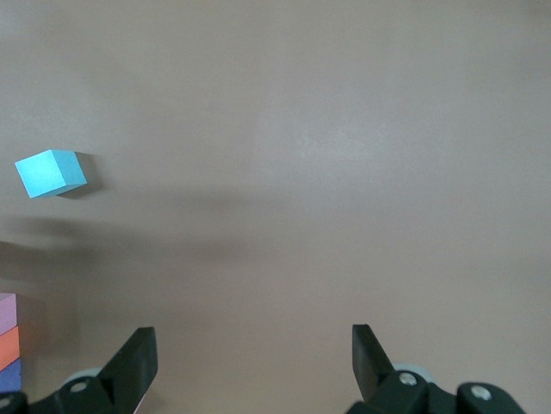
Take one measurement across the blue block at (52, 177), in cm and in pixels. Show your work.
Real size ≈ 6.6 cm
Edge pixels: (43, 152), (58, 193)
Apparent size = √((58 − 43)² + (193 − 152)²) = 44 px
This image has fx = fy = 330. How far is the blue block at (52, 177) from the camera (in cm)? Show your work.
Depth = focal length × real size ÷ apparent size = 330 × 6.6 ÷ 44 = 49.5 cm
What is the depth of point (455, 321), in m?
0.601
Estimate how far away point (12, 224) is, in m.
0.577
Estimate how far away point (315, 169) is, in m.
0.568
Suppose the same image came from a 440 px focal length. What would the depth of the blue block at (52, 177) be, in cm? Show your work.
Depth = focal length × real size ÷ apparent size = 440 × 6.6 ÷ 44 = 66.0 cm
